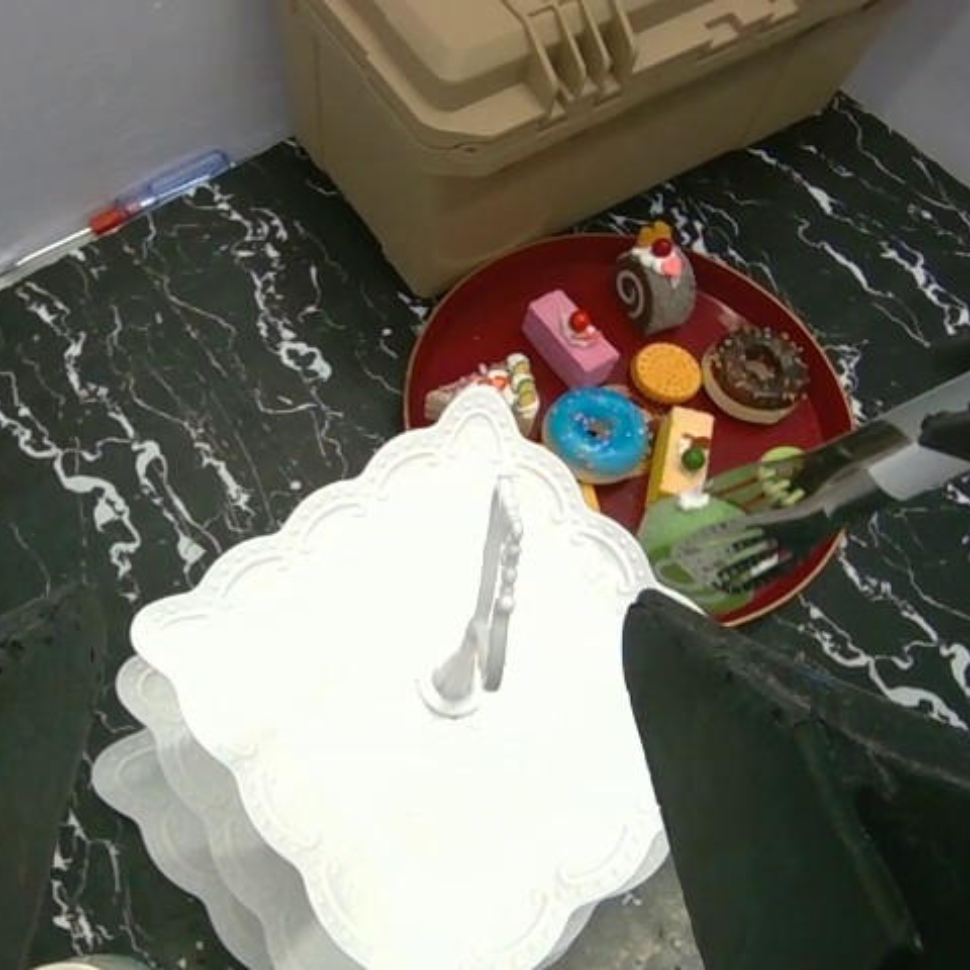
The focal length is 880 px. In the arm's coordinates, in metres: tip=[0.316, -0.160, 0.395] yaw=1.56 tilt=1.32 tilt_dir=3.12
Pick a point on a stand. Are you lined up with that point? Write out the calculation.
Stand: at (423, 768)
Where the gripper would land if lowered vertically: (342, 729)
Gap right in the picture ≈ 0.024 m
Gap up in the picture ≈ -0.011 m
Picture right, in the arm's axes = (cos(yaw), sin(yaw)) = (cos(1.56), sin(1.56)) = (0.011, 1.000)
Picture up, in the arm's axes = (-sin(yaw), cos(yaw)) = (-1.000, 0.011)
Move = gap right · picture right + gap up · picture up = 0.024 · (0.011, 1.000) + (-0.011) · (-1.000, 0.011) = (0.011, 0.024) m
Goal = tip + move = (0.316, -0.160) + (0.011, 0.024) = (0.327, -0.136) m
Length of the move = √(0.011² + 0.024²) = 0.026 m
Lined up (within 0.02 m)? 0.026 ≥ 0.02, so no
